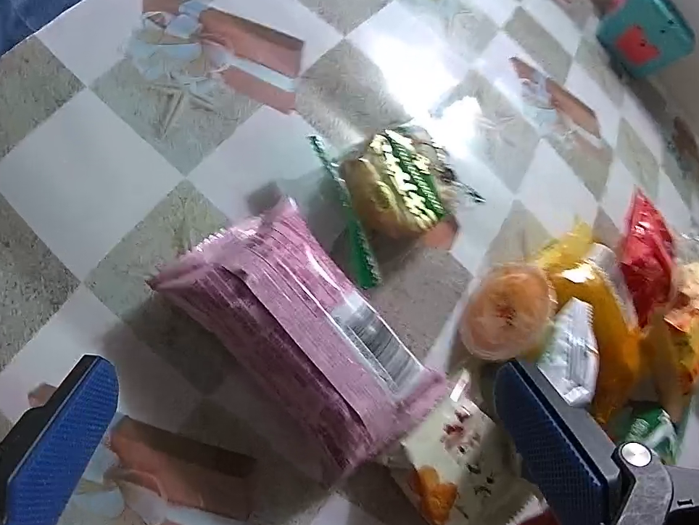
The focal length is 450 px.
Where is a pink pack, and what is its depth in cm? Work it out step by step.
Pixel: (259, 285)
Endpoints: (253, 377), (356, 289)
Apparent size = sqrt((356 - 253)**2 + (377 - 289)**2) = 135 px
Real size ~ 4.7 cm
Distance = focal length * real size / apparent size = 450 * 4.7 / 135 = 15.7 cm
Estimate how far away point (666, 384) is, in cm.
18.1
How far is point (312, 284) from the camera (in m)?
0.150
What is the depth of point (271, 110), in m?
0.207
